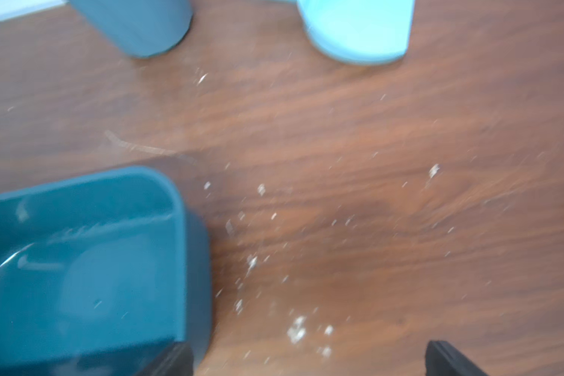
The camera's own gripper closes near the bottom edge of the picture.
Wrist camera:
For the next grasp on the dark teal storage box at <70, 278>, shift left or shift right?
left
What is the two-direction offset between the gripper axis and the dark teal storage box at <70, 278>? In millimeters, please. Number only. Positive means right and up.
-226, -77
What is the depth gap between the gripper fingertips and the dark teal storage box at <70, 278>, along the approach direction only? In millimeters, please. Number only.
132
